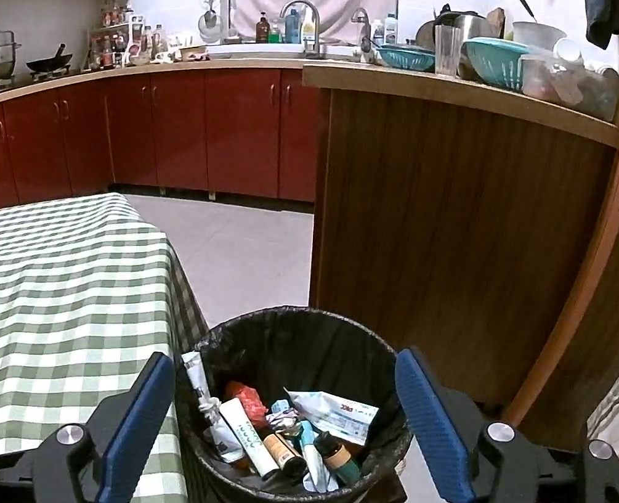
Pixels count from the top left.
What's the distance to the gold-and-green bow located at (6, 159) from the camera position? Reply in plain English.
I can't answer that: there isn't a gold-and-green bow in the photo.
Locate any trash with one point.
(278, 432)
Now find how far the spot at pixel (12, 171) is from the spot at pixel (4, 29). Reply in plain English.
About 0.963m, straight-line.
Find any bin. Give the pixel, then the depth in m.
(340, 333), 0.406m
